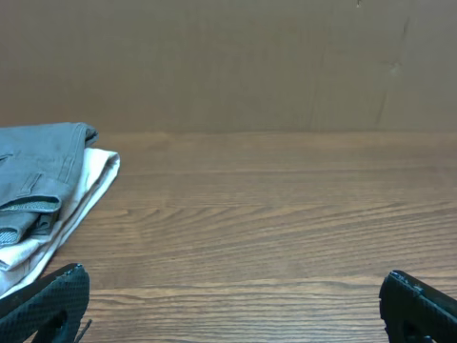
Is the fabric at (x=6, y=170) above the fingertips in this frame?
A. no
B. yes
B.
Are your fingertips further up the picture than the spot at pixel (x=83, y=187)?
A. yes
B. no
B.
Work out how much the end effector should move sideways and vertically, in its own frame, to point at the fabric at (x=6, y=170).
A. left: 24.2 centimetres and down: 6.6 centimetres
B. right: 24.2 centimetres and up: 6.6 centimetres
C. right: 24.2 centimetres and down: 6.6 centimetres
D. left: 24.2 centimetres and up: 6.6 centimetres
A.
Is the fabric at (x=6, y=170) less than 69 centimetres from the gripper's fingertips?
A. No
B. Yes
B.
